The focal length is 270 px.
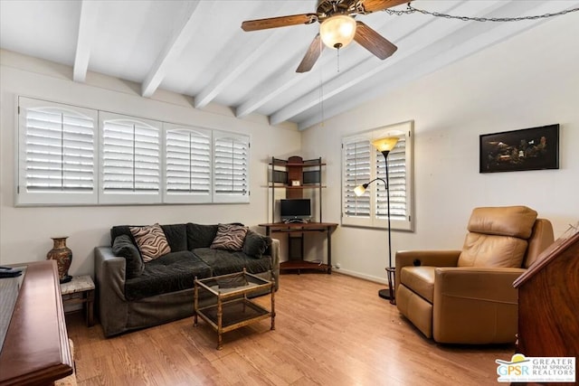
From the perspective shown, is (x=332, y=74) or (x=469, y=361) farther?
(x=332, y=74)

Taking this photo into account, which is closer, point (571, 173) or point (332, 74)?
point (571, 173)

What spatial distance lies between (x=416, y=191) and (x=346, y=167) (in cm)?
115

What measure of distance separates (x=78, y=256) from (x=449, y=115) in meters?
4.47

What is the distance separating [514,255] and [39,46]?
469cm

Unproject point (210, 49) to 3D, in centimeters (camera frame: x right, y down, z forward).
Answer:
(-80, -145, 270)

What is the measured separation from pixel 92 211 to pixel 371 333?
10.5ft

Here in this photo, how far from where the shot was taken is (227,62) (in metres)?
2.93

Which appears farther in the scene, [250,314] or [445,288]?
[250,314]

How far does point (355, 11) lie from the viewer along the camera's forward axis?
1581 millimetres

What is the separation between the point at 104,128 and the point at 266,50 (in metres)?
2.07

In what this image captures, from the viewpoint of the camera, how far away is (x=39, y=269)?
1.20m

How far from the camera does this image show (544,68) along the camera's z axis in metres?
2.52

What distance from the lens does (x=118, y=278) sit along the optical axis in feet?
7.77

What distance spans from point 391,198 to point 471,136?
115 centimetres

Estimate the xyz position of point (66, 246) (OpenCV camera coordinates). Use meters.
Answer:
(-2.31, 0.55, 2.77)

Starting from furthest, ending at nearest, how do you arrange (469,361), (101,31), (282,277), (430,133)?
(282,277) > (430,133) > (101,31) > (469,361)

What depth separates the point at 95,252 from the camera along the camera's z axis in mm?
2887

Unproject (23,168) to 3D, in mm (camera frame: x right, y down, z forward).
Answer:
(-2601, -239, 2619)

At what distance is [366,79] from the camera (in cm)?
356

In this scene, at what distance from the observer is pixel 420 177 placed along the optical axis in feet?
11.1

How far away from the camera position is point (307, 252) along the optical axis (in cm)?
474

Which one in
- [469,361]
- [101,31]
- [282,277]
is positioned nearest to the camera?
[469,361]
